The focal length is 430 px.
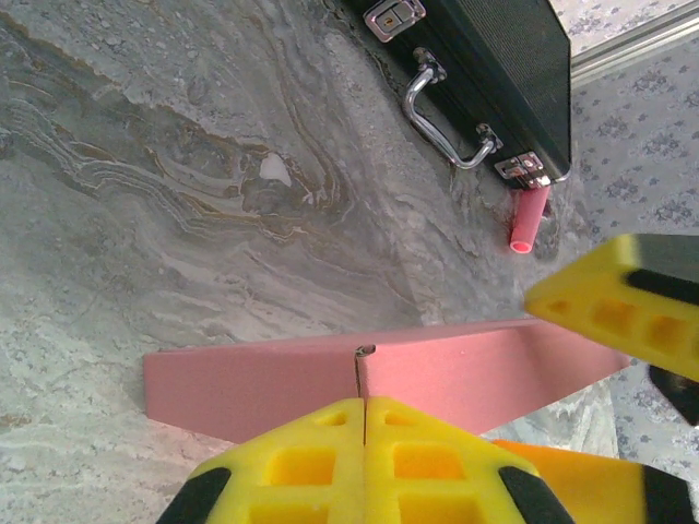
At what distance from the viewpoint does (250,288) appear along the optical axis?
8.84 inches

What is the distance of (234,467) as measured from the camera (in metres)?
0.063

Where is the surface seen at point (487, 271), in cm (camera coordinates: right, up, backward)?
(12.7, -0.8, -40.9)

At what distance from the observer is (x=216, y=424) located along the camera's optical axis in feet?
0.472

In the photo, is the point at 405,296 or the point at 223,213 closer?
the point at 223,213

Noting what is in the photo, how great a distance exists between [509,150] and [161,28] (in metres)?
0.310

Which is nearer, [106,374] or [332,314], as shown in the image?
[106,374]

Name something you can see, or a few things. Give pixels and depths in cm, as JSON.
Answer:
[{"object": "table", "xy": [164, 218], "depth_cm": 19.8}]

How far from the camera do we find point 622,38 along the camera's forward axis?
0.735m

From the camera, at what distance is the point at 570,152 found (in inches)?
17.05

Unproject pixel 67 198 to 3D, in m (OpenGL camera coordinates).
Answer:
(-0.116, 0.026, -0.171)

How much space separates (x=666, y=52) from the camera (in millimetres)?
712

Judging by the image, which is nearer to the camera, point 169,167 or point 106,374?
point 106,374

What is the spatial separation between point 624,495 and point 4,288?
9.49 inches

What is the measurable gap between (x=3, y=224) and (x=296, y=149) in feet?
0.499

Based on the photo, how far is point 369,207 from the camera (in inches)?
11.88

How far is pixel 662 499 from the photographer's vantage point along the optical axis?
0.159 metres

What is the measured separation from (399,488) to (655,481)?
0.165 metres
